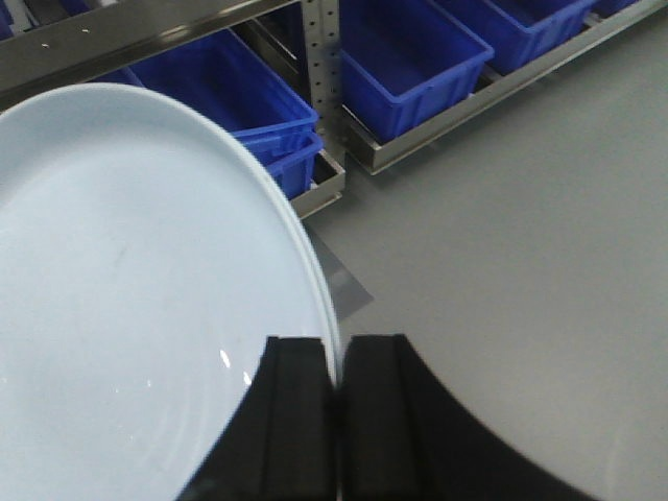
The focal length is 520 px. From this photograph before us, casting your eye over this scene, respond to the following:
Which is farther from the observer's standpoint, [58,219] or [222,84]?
[222,84]

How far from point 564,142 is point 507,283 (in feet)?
1.943

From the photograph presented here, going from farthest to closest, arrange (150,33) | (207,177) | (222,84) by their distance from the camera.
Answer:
1. (222,84)
2. (150,33)
3. (207,177)

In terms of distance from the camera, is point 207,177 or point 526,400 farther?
point 526,400

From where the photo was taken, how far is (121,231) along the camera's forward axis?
0.166 m

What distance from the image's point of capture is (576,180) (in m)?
1.480

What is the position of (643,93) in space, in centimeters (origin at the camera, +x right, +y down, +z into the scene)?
(107.2, -48.5, 180.1)

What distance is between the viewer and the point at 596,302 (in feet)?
4.161

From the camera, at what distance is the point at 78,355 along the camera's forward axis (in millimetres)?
169

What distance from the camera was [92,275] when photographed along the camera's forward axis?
6.64 inches

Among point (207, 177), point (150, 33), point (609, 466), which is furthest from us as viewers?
point (609, 466)

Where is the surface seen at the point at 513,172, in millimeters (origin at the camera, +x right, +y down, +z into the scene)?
(521, -177, 1505)

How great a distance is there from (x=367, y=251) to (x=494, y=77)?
2.869ft

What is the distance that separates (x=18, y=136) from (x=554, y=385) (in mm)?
1221

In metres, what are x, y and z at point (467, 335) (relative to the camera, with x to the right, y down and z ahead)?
(0.308, 0.236, 1.192)

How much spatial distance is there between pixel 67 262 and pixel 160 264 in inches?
1.42

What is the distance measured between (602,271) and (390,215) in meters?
0.552

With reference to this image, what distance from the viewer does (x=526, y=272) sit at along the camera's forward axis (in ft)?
4.028

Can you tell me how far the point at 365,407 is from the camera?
0.297ft

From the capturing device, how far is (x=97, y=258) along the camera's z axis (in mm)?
169

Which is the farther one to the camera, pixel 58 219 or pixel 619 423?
pixel 619 423

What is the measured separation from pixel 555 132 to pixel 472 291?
0.685 metres

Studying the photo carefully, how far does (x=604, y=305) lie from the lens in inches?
50.07
